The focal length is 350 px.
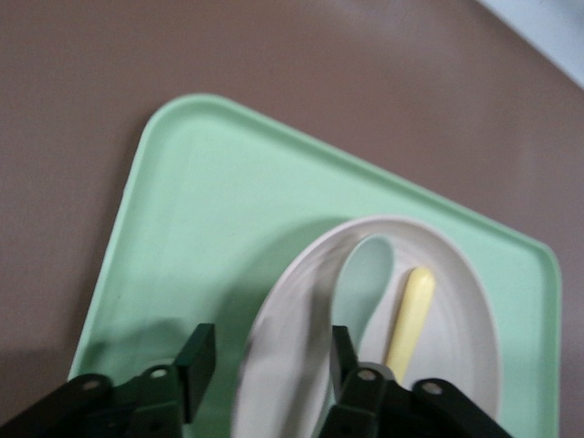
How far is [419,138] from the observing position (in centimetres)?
26.9

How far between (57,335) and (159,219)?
2.49 inches

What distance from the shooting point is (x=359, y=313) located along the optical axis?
0.209 metres

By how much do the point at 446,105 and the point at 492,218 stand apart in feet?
0.345

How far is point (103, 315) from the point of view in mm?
151

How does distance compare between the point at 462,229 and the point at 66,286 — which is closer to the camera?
the point at 66,286

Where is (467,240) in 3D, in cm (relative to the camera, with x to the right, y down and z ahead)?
(13.7, 1.4, 27.8)

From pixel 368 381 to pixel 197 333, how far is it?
74 mm

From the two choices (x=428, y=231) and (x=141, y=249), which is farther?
(x=428, y=231)

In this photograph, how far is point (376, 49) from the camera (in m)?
0.256

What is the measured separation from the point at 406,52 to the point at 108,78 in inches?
8.42

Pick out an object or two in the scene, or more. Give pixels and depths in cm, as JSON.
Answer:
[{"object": "spoon", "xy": [366, 274], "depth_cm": 21.1}, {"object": "plate", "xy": [465, 337], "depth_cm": 25.0}, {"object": "tray", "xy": [210, 209], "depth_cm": 18.0}]

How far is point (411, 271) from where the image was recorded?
23.5cm

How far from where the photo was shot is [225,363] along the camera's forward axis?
17.6cm

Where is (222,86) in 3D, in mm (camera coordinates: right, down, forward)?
(-40, -75, 194)

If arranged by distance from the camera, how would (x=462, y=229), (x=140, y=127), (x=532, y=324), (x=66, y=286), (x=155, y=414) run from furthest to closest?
(x=532, y=324) > (x=462, y=229) > (x=140, y=127) > (x=66, y=286) > (x=155, y=414)

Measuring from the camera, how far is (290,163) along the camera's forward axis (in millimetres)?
206

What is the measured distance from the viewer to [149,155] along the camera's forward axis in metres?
0.164
